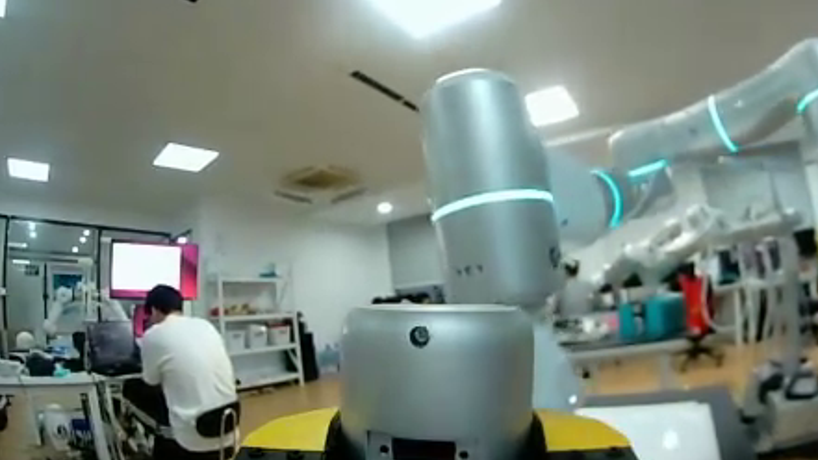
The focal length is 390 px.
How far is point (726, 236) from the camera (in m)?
1.444
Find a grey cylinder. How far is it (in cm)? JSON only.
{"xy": [494, 216], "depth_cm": 27.4}
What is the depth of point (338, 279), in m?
5.995
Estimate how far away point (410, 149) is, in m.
4.045
